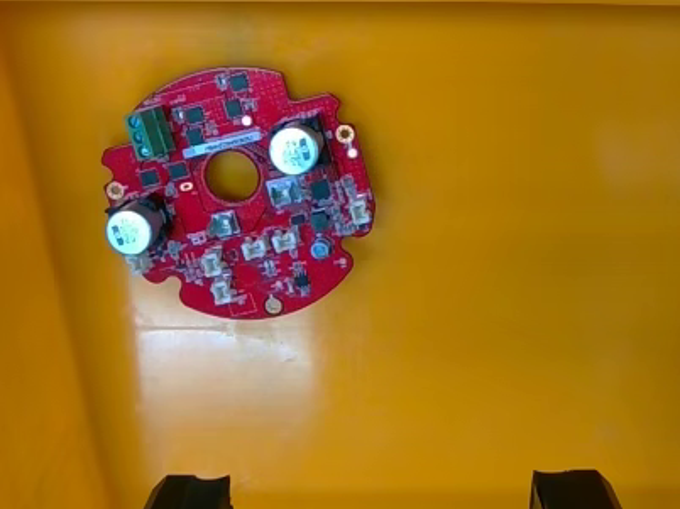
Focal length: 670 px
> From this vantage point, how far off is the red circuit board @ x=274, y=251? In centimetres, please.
~23.6 cm
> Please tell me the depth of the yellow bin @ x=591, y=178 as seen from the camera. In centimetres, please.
~24.2 cm
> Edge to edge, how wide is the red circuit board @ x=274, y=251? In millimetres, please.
~73 mm
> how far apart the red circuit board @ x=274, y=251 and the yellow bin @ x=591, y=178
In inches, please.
~4.6 in
